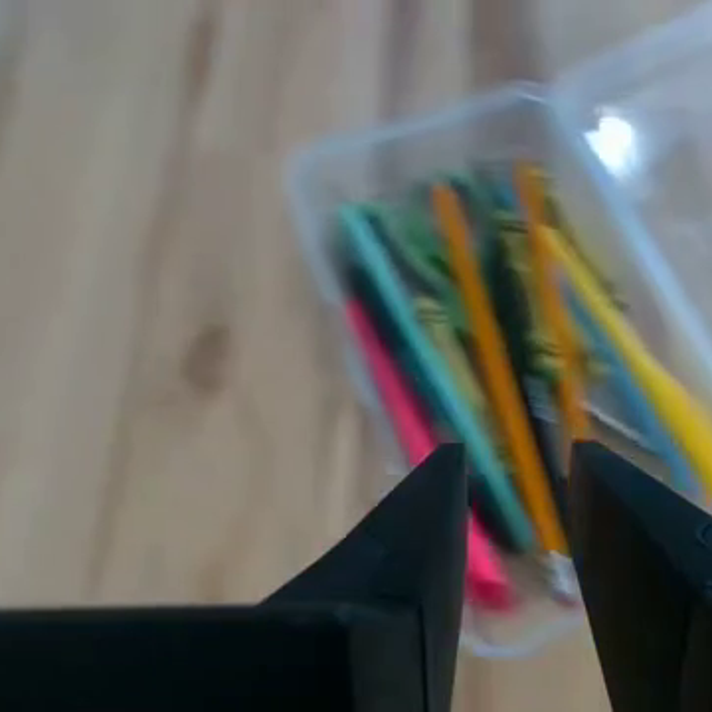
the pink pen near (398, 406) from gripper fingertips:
140 mm.
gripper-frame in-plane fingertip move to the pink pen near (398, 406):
31 mm left; 48 mm down.
